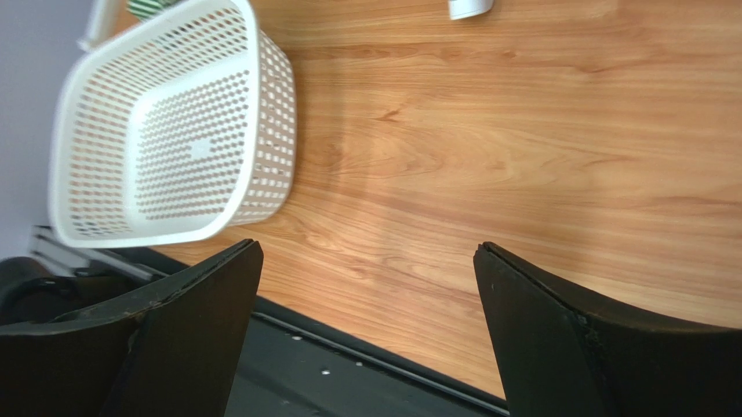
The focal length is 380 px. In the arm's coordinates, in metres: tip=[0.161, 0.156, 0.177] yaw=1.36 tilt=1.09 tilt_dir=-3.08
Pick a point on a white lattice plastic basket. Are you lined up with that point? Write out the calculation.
White lattice plastic basket: pixel (174, 151)
Spot straight below the gripper: (463, 254)
Gap right in the image ≈ -0.376 m
Gap up in the image ≈ 0.140 m
Image right, in the arm's axes = (cos(yaw), sin(yaw)) = (cos(1.36), sin(1.36)) = (0.209, 0.978)
Image up, in the arm's axes = (-sin(yaw), cos(yaw)) = (-0.978, 0.209)
Move = gap right × image right + gap up × image up = -0.376 × (0.209, 0.978) + 0.140 × (-0.978, 0.209) = (-0.216, -0.338) m
New position = tip + move = (0.161, 0.156) + (-0.216, -0.338) = (-0.055, -0.182) m
Length of the move = √((-0.216)² + (-0.338)²) = 0.401 m
Lined up (within 0.02 m)? 0.401 ≥ 0.02, so no
